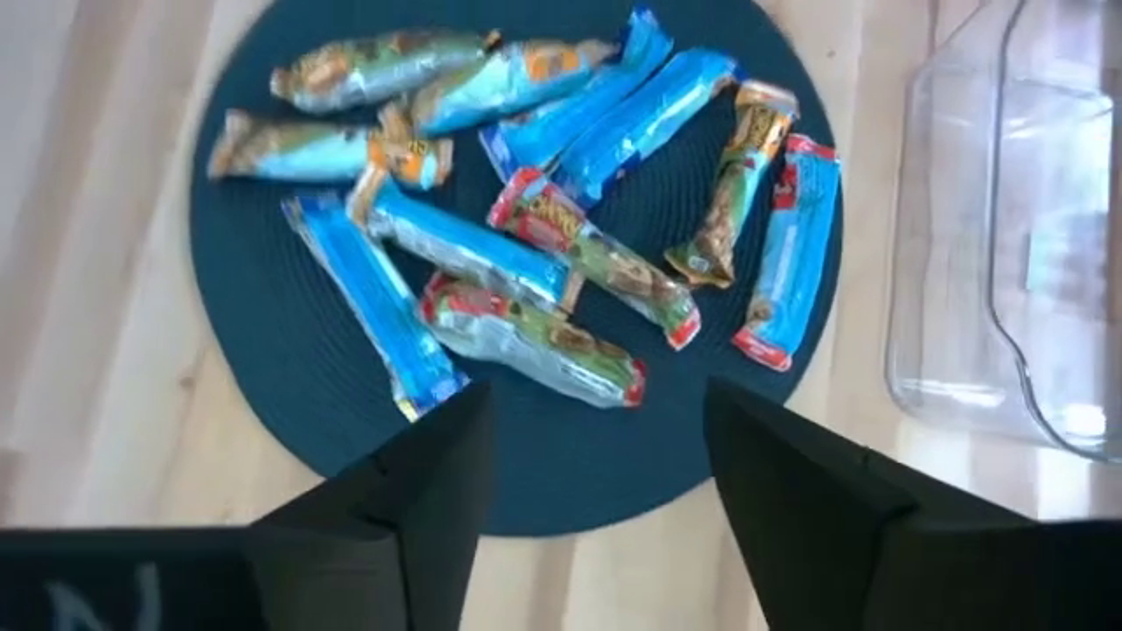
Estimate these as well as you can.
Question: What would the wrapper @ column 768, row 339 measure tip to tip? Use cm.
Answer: Maybe 13.2 centimetres.

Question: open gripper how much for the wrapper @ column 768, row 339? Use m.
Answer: It measures about 0.034 metres.

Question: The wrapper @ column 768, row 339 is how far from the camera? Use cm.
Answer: It's 31.1 centimetres away.

